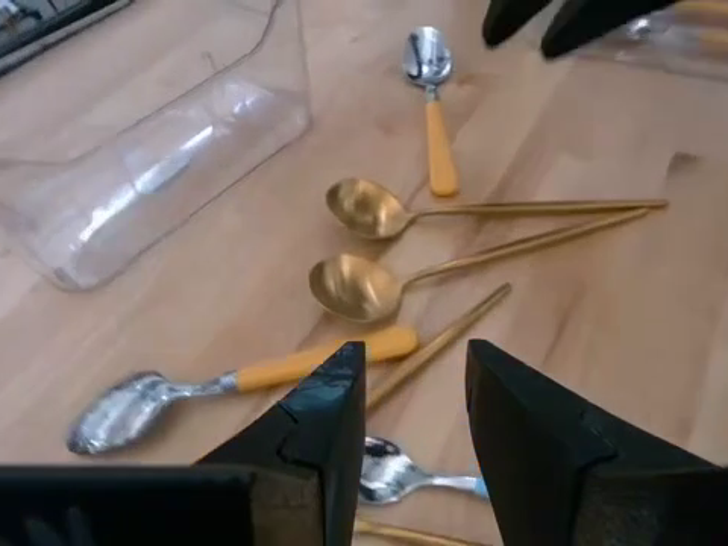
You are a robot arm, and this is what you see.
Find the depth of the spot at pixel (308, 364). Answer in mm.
Around 256 mm.
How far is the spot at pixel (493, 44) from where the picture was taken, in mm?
That's 243 mm.
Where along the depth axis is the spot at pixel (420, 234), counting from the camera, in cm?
Around 30.9 cm.
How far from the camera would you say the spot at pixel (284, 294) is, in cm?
Roughly 29.3 cm.
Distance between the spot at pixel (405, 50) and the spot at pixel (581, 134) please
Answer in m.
roughly 0.168 m
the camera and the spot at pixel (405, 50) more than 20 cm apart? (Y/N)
Y
